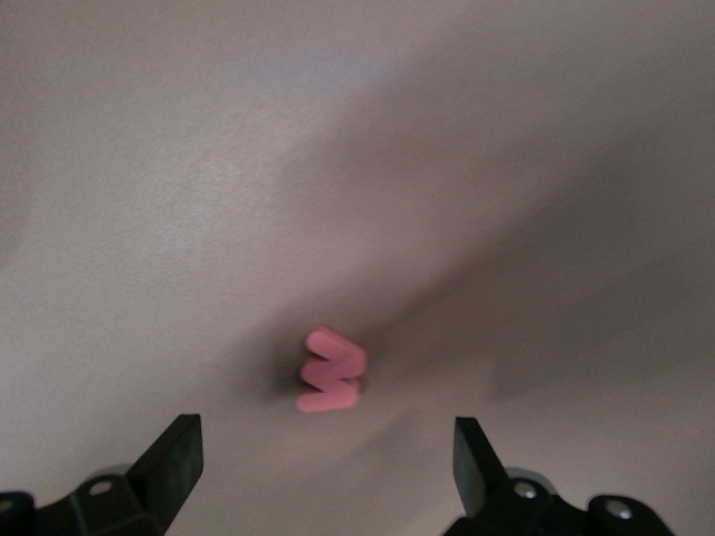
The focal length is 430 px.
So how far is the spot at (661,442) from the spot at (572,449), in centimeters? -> About 3.7 centimeters.
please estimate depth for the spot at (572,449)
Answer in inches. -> About 7.2 inches.
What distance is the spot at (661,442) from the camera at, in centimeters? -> About 18.1 centimeters.
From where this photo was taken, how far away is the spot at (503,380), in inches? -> About 7.0 inches.
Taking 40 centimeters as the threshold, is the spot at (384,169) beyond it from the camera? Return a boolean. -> False
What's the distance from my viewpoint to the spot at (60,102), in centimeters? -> About 16.1 centimeters.
